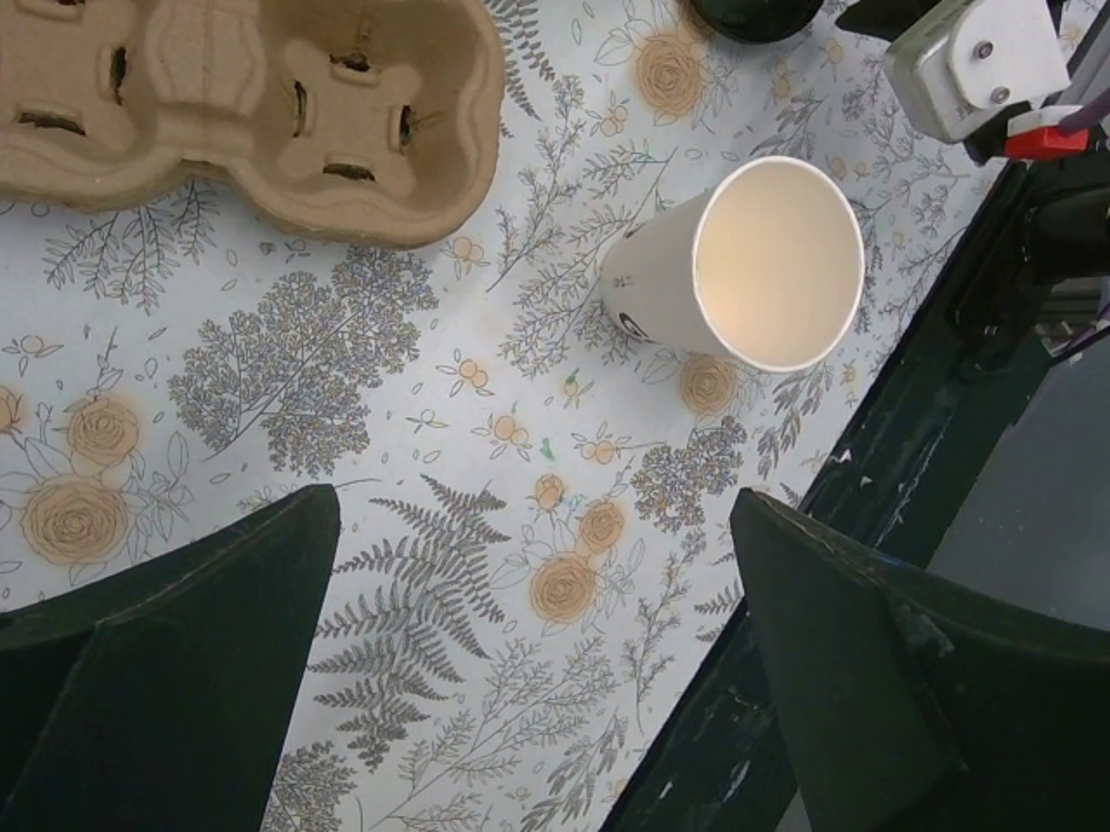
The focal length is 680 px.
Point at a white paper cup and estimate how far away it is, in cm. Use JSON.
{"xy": [746, 273], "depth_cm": 34.1}
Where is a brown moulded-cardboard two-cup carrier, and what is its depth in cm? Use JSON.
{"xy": [349, 113], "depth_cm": 28.9}
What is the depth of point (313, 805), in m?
0.344
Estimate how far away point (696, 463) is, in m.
0.408
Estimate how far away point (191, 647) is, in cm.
9.0
